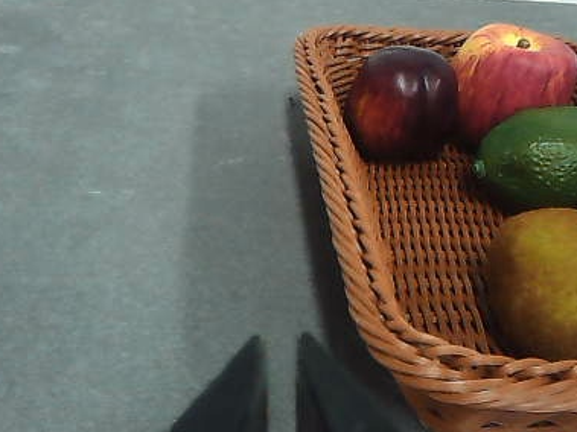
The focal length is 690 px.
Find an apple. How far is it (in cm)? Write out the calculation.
Pixel: (515, 78)
Opposite edges: (457, 94), (569, 46)
Apparent size = √((569 - 457)² + (94 - 46)²) = 122 px
Physical size ≈ 6.7 cm
Depth = focal length · physical size / apparent size = 690 · 6.7 / 122 = 37.9 cm
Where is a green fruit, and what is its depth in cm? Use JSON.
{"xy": [556, 157], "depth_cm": 33.5}
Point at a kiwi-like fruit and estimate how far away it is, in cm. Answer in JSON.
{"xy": [568, 285], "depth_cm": 25.3}
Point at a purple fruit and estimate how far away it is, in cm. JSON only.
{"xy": [402, 104], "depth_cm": 36.7}
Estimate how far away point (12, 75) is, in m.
0.47
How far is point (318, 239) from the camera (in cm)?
34.6
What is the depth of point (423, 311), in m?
0.30
